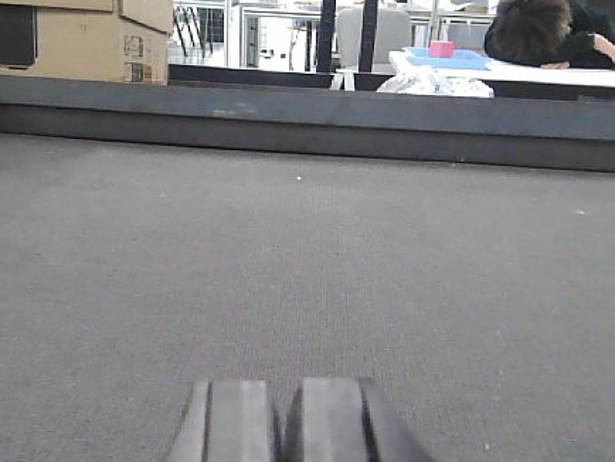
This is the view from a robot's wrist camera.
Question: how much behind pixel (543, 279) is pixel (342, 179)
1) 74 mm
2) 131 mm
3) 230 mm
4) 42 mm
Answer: 3) 230 mm

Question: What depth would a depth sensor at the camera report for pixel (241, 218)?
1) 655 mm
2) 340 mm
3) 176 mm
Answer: 1) 655 mm

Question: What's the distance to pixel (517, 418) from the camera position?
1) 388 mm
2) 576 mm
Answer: 1) 388 mm

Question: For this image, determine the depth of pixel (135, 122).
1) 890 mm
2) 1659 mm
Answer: 1) 890 mm

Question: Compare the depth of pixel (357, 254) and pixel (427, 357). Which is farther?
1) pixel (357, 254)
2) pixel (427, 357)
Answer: 1) pixel (357, 254)

